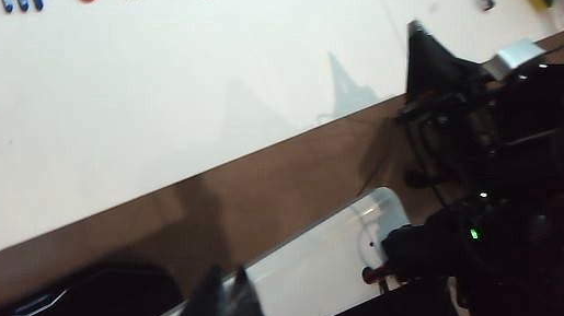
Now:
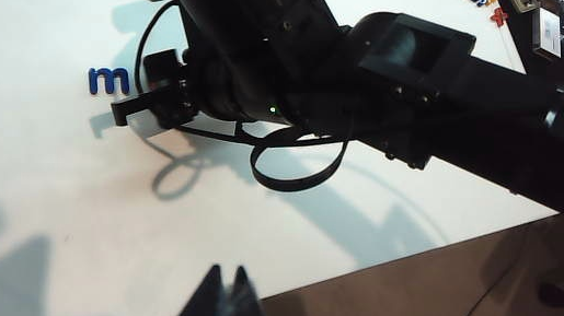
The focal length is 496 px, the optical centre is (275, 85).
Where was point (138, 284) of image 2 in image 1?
[87, 177]
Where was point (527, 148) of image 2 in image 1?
moved
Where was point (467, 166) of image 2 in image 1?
moved
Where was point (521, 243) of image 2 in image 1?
[388, 142]
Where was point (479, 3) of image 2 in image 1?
out of view
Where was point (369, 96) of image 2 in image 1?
moved
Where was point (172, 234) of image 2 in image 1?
[109, 133]
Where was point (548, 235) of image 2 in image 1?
[406, 131]
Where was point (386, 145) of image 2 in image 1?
moved
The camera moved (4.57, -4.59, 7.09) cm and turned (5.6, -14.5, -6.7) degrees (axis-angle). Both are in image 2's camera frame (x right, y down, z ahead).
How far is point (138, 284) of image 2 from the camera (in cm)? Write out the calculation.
In image 1: (87, 177)
Lens distortion: small
With the camera's turn undone = (87, 177) rotated by (-5.6, 14.5, 6.7) degrees = (206, 206)
Parallax in y = 206 - 284 = -78 px
Pixels from centre = 206 - 85 = 121 px
Depth = (focal length * move down - pixels from centre * move ahead) / parallax = (496 * (-4.59) - 121 * 7.09) / (-78) = (-2276.64 - 857.89) / (-78) = -3134.53 / (-78) = 40.2 cm
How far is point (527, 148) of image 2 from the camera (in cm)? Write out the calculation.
In image 1: it moved, so can't triangulate
Depth by eye ~ 22.3 cm
